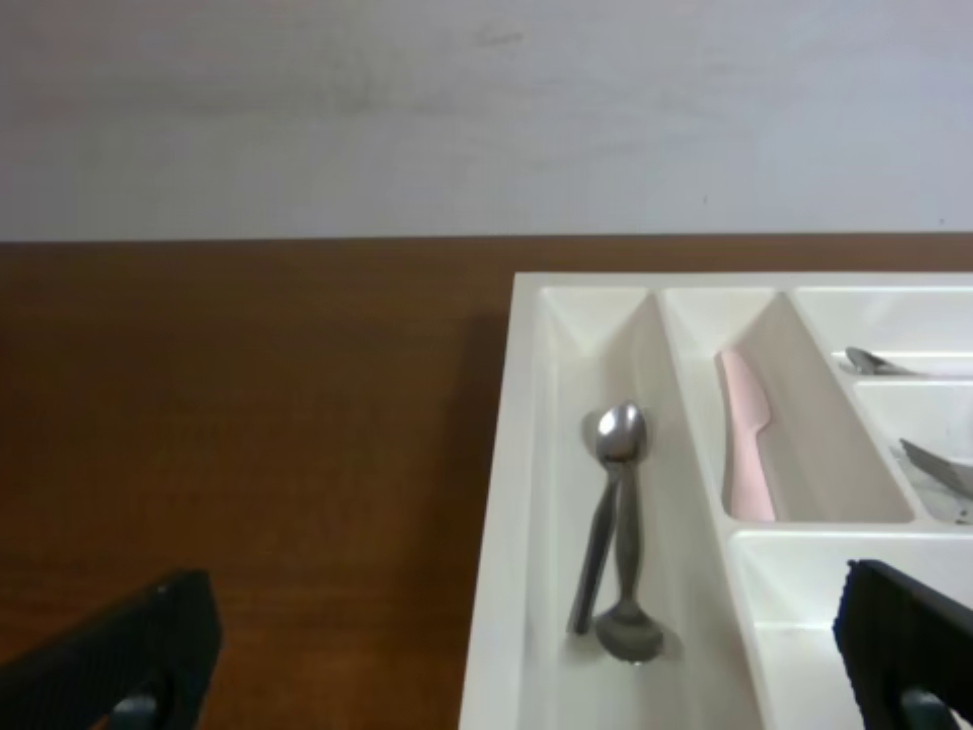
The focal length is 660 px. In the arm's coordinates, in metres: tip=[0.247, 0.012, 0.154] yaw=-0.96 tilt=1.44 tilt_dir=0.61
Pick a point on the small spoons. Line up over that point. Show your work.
Small spoons: at (627, 536)
Where the gripper would land: below the picture
Offset right in the picture ≈ 0.043 m
Offset up in the picture ≈ 0.155 m
Picture right, in the arm's axes = (cos(yaw), sin(yaw)) = (cos(-0.96), sin(-0.96)) = (0.574, -0.819)
Picture up, in the arm's axes = (-sin(yaw), cos(yaw)) = (0.819, 0.574)
Move = offset right × picture right + offset up × picture up = 0.043 × (0.574, -0.819) + 0.155 × (0.819, 0.574) = (0.152, 0.054) m
New position = tip + move = (0.247, 0.012) + (0.152, 0.054) = (0.399, 0.066) m
Length of the move = √(0.152² + 0.054²) = 0.161 m
Lined up to begin with (within 0.02 m)? 0.161 ≥ 0.02, so no
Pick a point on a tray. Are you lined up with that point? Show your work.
Tray: at (528, 509)
Where the gripper would land: below the picture
Offset right in the picture ≈ -0.003 m
Offset up in the picture ≈ 0.129 m
Picture right, in the arm's axes = (cos(yaw), sin(yaw)) = (cos(-0.96), sin(-0.96)) = (0.574, -0.819)
Picture up, in the arm's axes = (-sin(yaw), cos(yaw)) = (0.819, 0.574)
Move = offset right × picture right + offset up × picture up = -0.003 × (0.574, -0.819) + 0.129 × (0.819, 0.574) = (0.104, 0.077) m
New position = tip + move = (0.247, 0.012) + (0.104, 0.077) = (0.351, 0.089) m
Length of the move = √(0.104² + 0.077²) = 0.129 m
Lined up (within 0.02 m)? 0.129 ≥ 0.02, so no
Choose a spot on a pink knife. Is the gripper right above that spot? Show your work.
Pink knife: at (753, 434)
Where the gripper would land: below the picture
Offset right in the picture ≈ 0.119 m
Offset up in the picture ≈ 0.221 m
Picture right, in the arm's axes = (cos(yaw), sin(yaw)) = (cos(-0.96), sin(-0.96)) = (0.574, -0.819)
Picture up, in the arm's axes = (-sin(yaw), cos(yaw)) = (0.819, 0.574)
Move = offset right × picture right + offset up × picture up = 0.119 × (0.574, -0.819) + 0.221 × (0.819, 0.574) = (0.249, 0.029) m
New position = tip + move = (0.247, 0.012) + (0.249, 0.029) = (0.496, 0.041) m
Length of the move = √(0.249² + 0.029²) = 0.251 m
Lined up (within 0.02 m)? 0.251 ≥ 0.02, so no
